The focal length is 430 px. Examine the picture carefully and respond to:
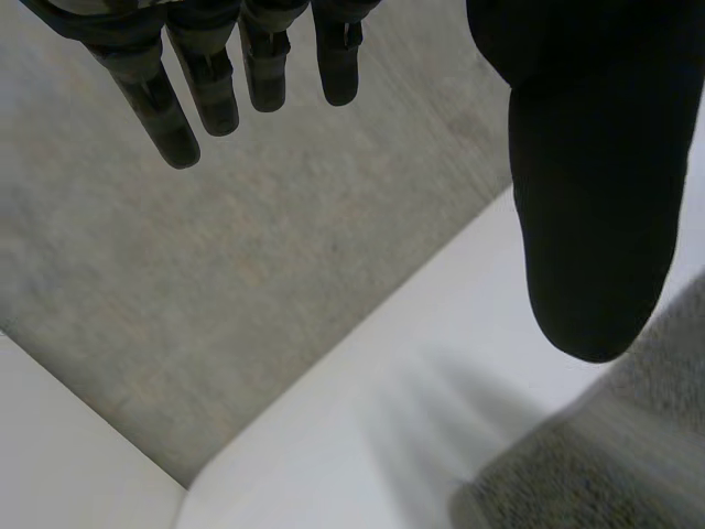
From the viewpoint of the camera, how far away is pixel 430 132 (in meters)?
0.57

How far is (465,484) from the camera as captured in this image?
249mm

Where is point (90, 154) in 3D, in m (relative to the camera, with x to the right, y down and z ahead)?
(-0.308, -0.133, 0.503)

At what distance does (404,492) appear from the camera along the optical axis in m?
0.28

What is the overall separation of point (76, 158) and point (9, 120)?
77 millimetres

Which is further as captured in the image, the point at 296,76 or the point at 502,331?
the point at 296,76

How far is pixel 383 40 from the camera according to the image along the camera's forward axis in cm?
54.5

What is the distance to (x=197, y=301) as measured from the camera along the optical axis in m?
0.54

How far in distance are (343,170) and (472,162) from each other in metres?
0.18

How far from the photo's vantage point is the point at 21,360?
0.49 metres

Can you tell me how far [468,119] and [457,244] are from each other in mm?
169

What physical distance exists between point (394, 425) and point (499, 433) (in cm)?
10.1

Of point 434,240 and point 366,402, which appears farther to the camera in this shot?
point 434,240

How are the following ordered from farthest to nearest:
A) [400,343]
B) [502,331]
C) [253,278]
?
[253,278] → [400,343] → [502,331]

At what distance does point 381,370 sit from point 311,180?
258mm

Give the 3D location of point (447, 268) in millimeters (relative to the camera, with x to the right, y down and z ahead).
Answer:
(113, 0, 521)

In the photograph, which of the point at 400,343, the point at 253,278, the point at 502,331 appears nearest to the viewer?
the point at 502,331

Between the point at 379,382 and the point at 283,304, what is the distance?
0.650 feet

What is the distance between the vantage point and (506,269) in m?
0.42

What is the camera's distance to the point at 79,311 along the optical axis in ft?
1.71

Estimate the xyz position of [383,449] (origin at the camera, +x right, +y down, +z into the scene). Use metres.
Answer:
(0.023, 0.138, 0.330)

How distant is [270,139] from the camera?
536 millimetres
